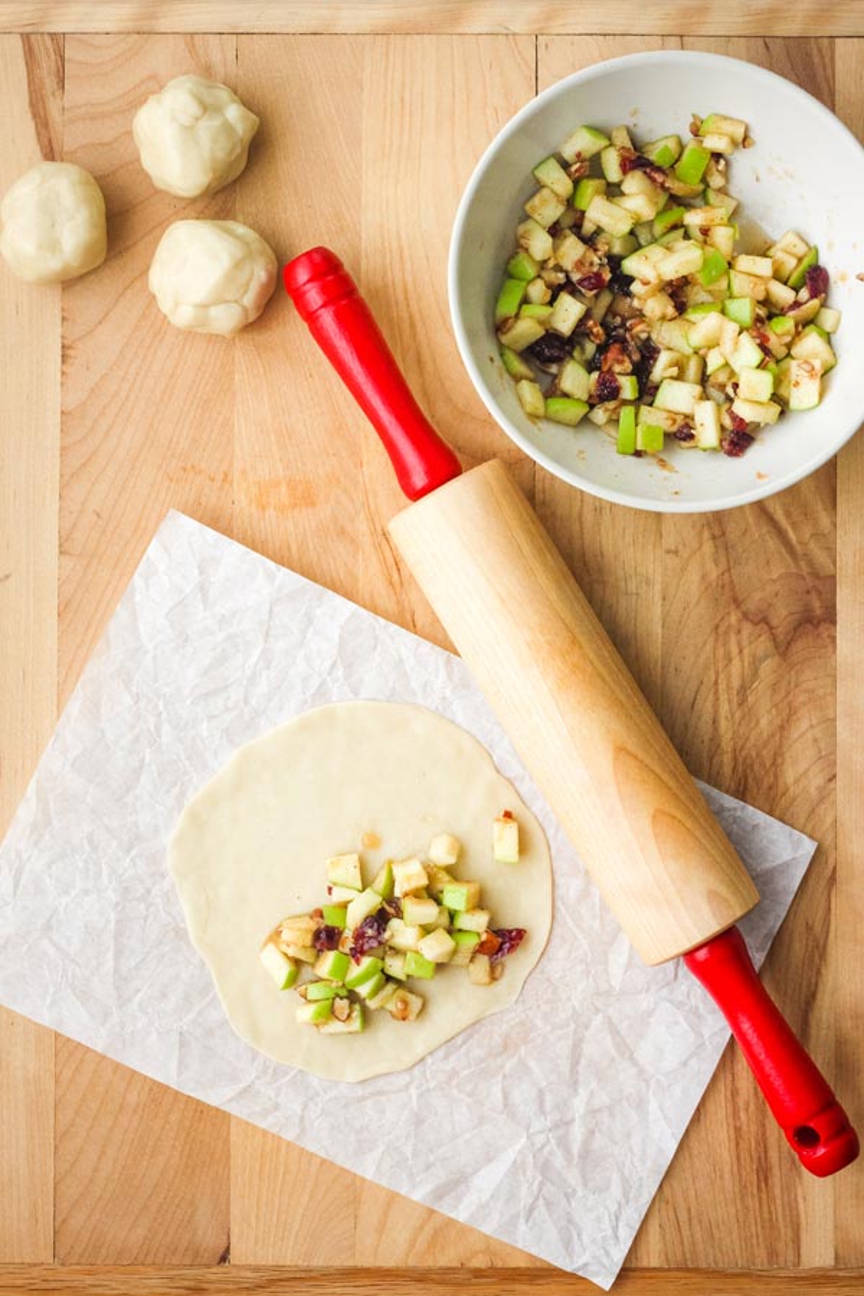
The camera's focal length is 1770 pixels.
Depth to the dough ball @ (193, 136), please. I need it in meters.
0.790 meters

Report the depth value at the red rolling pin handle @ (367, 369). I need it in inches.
30.3 inches

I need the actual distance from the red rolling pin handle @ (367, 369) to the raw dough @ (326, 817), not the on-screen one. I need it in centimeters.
21.0 centimeters

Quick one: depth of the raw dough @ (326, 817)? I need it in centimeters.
82.9 centimeters

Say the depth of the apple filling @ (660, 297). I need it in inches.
31.1 inches

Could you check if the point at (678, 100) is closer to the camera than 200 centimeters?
yes

